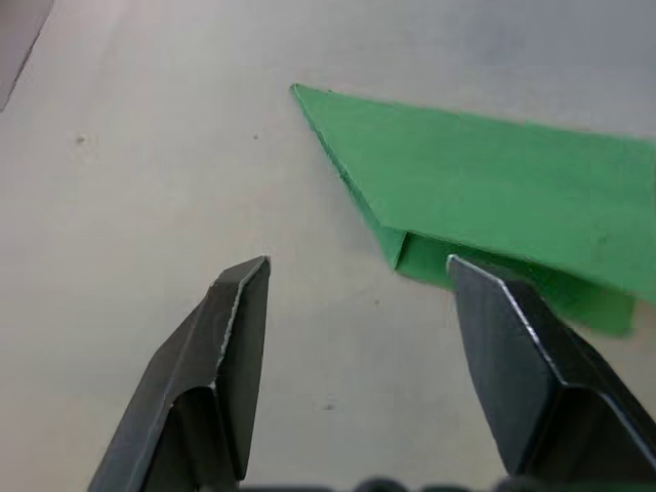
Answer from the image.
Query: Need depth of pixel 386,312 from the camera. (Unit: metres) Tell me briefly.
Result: From where the picture was taken, pixel 386,312 is about 0.124m away.
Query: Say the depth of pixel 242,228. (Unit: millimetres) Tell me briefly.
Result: The camera is separated from pixel 242,228 by 149mm.
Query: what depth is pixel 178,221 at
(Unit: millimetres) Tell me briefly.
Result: The depth of pixel 178,221 is 154mm.
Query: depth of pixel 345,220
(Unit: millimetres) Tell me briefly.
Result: From the lens, pixel 345,220 is about 145mm away.
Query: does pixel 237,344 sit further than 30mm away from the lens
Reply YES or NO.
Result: YES
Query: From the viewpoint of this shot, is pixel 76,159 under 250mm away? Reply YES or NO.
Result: YES
